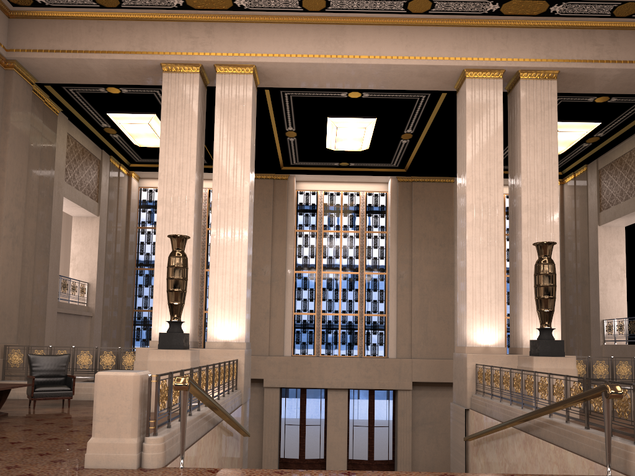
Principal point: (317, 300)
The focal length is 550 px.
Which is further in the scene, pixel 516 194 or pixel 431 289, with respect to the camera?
pixel 431 289

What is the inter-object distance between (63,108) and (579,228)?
14162 mm

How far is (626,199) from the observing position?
13782 millimetres

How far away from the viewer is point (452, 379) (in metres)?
16.3

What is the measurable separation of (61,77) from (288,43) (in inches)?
185

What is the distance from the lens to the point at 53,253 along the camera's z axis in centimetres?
1242

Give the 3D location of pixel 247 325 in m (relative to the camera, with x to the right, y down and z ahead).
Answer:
(-1.32, 0.47, 10.26)

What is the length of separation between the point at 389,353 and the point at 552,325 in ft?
23.4

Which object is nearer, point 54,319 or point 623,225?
point 54,319

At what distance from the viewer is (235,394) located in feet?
29.6

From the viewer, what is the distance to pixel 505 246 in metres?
17.6

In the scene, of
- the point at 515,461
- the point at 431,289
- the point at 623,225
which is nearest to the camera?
the point at 515,461

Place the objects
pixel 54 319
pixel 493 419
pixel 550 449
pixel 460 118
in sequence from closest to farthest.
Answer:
pixel 550 449, pixel 493 419, pixel 460 118, pixel 54 319

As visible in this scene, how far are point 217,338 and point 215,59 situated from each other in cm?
524

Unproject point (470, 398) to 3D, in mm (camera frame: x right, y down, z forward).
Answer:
(2707, 1732, 9634)

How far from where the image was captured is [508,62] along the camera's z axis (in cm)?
1025

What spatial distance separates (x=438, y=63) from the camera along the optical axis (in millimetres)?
10252

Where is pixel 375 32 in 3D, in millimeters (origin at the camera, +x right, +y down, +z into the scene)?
(1093, -5056, 10297)

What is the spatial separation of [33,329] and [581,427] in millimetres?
10598

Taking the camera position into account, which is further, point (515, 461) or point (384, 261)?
point (384, 261)

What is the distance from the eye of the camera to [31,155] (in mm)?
11338

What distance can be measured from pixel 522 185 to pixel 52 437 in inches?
346

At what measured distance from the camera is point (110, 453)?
4.63 meters
